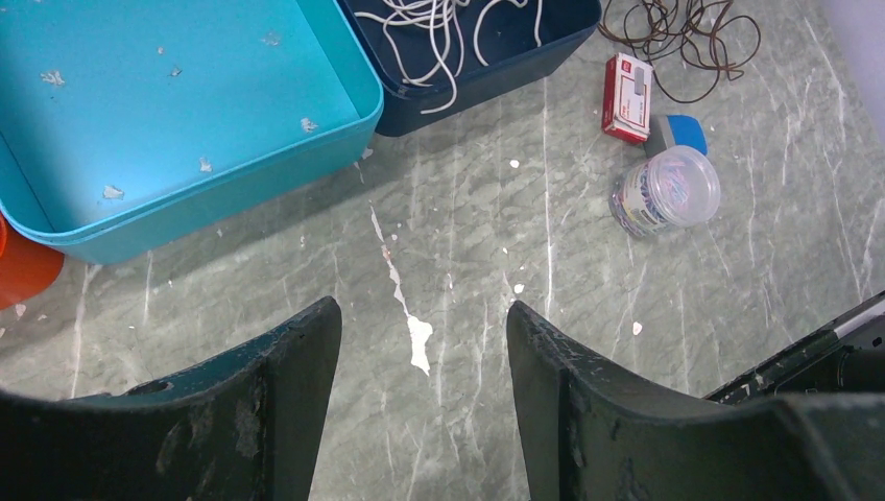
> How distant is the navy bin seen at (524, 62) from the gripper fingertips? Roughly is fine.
Approximately 22 cm
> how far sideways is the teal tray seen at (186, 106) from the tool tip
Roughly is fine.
Left by 15 cm
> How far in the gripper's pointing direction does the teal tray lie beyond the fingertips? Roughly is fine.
Approximately 16 cm
